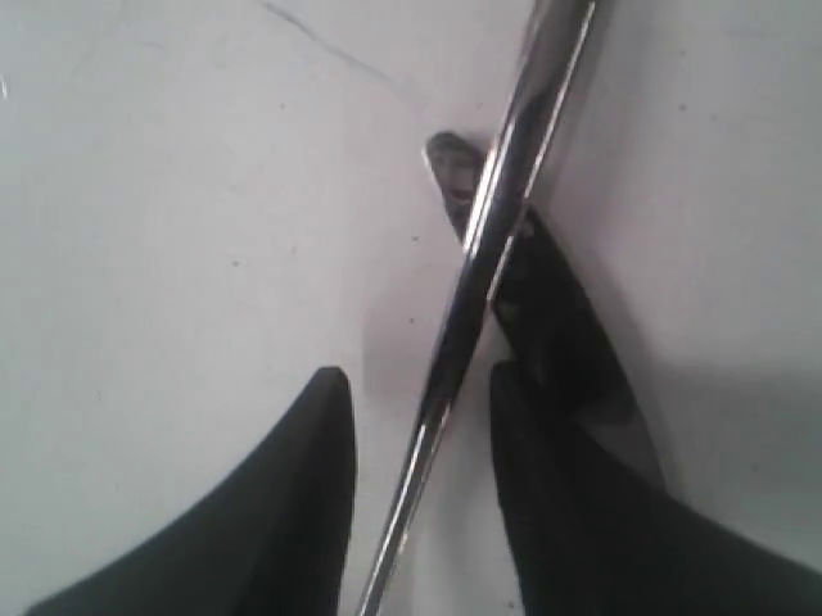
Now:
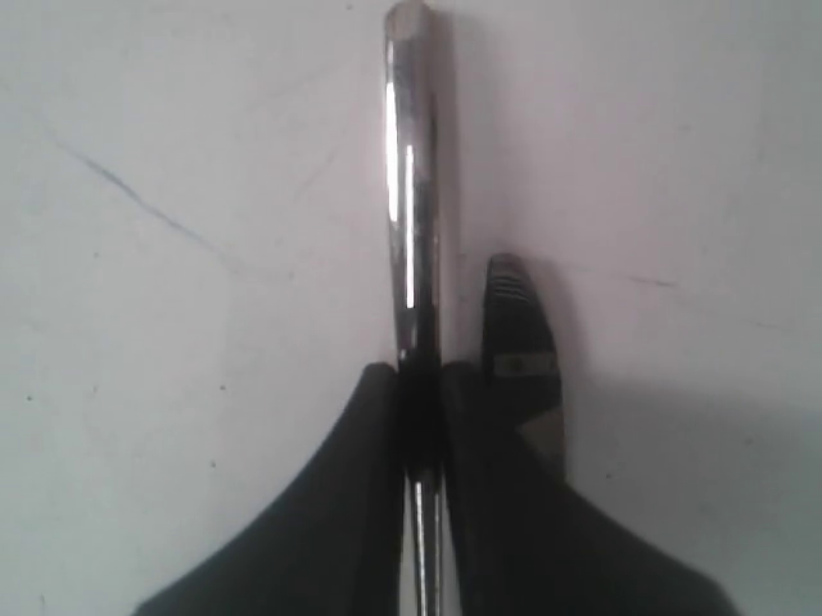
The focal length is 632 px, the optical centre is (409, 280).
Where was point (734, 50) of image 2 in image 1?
out of view
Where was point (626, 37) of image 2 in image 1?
out of view
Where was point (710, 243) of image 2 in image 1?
out of view
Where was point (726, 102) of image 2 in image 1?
out of view
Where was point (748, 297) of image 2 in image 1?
out of view
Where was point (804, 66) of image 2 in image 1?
out of view
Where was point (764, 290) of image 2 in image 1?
out of view
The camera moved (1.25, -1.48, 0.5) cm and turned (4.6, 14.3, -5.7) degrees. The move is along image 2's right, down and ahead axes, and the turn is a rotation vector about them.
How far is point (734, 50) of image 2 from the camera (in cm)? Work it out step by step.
In image 1: out of view, so can't triangulate
Estimated depth ≈ 12.0 cm
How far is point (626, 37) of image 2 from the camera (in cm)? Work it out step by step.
In image 1: out of view, so can't triangulate
Estimated depth ≈ 11.9 cm
